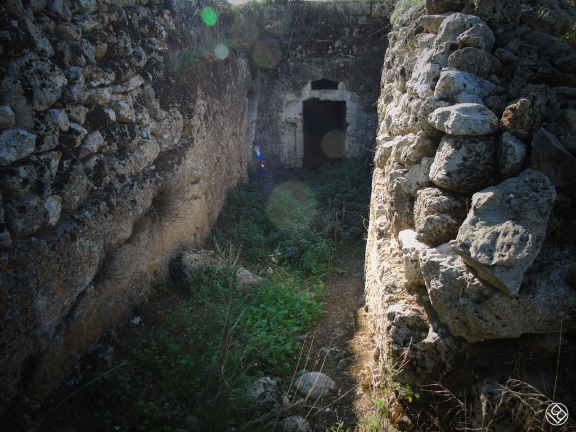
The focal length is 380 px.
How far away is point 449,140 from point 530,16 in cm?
132

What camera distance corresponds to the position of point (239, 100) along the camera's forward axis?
6.57 m

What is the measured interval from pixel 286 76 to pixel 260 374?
22.0ft

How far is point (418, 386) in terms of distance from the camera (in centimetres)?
204

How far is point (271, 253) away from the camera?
5.21 m

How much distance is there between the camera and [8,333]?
2.31 meters

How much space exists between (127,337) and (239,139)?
13.7 ft

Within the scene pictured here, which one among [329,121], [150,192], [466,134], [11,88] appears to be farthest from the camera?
[329,121]

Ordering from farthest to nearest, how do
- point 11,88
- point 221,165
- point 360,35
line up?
point 360,35 → point 221,165 → point 11,88

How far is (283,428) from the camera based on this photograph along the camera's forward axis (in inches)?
91.2

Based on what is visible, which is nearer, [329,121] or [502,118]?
[502,118]

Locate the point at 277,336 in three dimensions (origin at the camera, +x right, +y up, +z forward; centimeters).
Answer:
(-9, -100, 318)

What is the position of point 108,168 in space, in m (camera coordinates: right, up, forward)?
(-1.59, 0.42, 3.40)

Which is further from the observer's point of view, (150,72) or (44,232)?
(150,72)

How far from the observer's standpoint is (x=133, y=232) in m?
3.68

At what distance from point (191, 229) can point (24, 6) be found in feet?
9.06

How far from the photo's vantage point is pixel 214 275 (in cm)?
422

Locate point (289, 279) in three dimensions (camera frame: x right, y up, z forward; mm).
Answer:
(16, -725, 4352)

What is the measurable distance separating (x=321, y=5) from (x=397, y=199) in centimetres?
650

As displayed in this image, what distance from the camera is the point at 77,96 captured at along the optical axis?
3.08 metres

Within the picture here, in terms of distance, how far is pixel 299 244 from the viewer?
5.25 meters

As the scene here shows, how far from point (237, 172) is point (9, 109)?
4.28m
